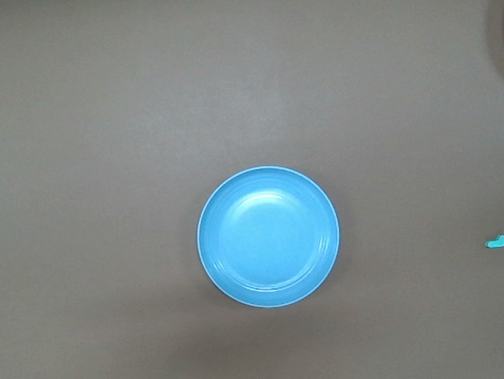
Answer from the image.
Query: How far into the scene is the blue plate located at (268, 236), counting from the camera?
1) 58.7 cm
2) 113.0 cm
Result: 1)
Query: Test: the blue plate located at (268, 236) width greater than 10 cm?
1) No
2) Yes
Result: 2)
